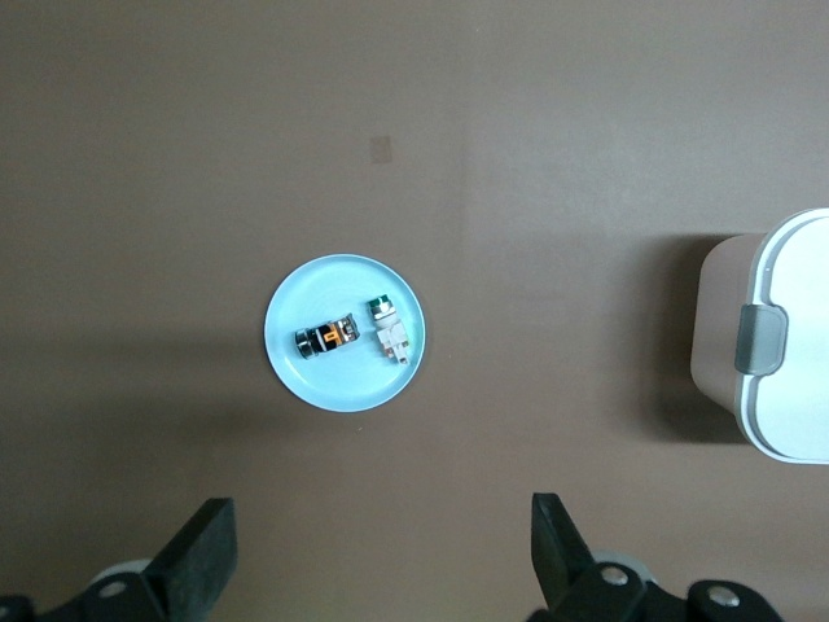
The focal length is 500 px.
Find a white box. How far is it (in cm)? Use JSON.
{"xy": [794, 340], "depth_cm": 45.1}
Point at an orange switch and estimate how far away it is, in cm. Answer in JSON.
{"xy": [325, 337], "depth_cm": 55.8}
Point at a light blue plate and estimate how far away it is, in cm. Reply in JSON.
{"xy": [340, 384], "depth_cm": 59.8}
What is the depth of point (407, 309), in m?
0.584
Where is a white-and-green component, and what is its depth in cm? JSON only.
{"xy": [389, 340], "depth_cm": 56.1}
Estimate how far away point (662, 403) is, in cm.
61.5
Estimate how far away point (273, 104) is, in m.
0.556
